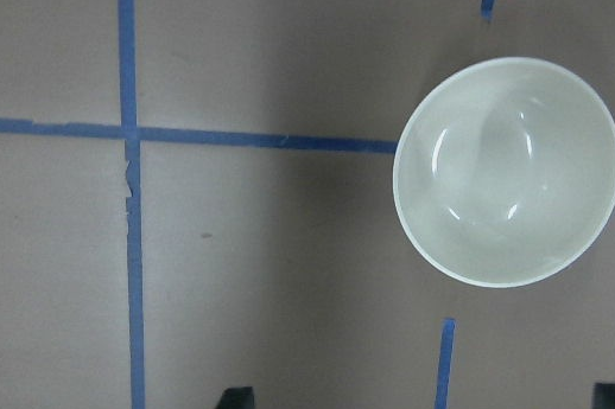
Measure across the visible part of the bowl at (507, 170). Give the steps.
Real span ≈ 16.8 cm
Edges: (507, 58), (507, 286)
Span in the image = 286 - 58 = 228 px
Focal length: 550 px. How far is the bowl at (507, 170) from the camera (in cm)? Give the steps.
Depth = focal length · real span / span in the image = 550 · 16.8 / 228 = 40.5 cm
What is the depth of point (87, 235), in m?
0.43
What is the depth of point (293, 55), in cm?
41.2
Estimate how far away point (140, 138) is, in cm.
41.5
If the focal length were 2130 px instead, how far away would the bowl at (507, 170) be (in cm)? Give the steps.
Depth = focal length · real span / span in the image = 2130 · 16.8 / 228 = 156.9 cm
